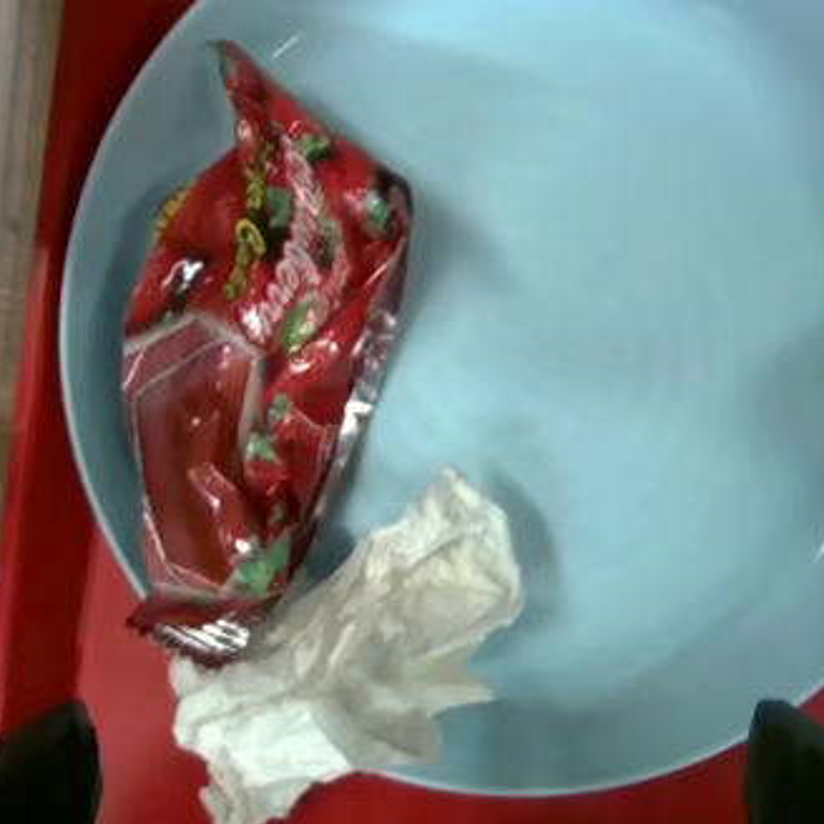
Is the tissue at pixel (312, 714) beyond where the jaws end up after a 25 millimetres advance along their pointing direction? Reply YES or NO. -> YES
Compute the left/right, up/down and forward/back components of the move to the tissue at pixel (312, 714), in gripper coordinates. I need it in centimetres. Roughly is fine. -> 2 centimetres to the left, 4 centimetres down and 5 centimetres forward
